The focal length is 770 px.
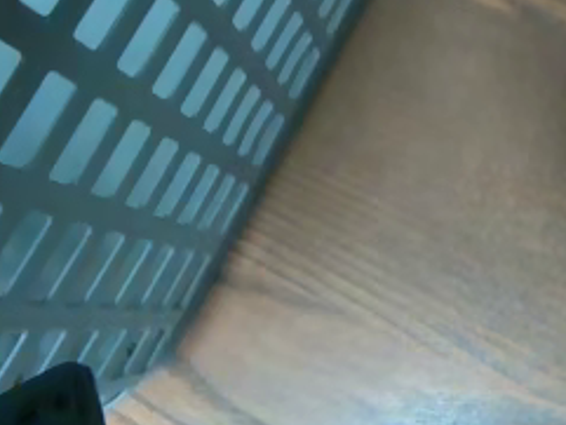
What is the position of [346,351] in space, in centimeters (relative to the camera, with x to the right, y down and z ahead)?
(3.3, 6.9, 39.2)

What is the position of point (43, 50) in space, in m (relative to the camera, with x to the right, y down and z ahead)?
(-0.057, -0.040, 0.200)

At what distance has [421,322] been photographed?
1.250ft

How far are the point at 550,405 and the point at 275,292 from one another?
5.85 inches

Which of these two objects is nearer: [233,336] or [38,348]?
[38,348]

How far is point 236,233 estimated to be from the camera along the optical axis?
0.412 m

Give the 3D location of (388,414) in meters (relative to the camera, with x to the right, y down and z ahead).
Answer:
(0.052, 0.098, 0.380)

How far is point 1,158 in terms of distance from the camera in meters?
0.209

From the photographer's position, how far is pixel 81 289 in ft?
0.909

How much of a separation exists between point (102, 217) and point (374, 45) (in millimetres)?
206

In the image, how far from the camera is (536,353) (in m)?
0.360

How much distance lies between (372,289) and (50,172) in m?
0.202

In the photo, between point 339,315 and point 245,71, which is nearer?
point 245,71

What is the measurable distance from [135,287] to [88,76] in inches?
4.48

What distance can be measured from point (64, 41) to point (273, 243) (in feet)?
0.733

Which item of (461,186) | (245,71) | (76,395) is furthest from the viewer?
(461,186)

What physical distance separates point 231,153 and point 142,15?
11.3cm

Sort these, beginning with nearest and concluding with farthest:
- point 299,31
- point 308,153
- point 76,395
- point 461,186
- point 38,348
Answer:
point 76,395, point 38,348, point 299,31, point 461,186, point 308,153

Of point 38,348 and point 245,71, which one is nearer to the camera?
point 38,348

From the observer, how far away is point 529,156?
1.236ft

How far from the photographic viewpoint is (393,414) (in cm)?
37.9

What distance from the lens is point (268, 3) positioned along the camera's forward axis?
29.2 cm

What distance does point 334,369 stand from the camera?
15.43 inches
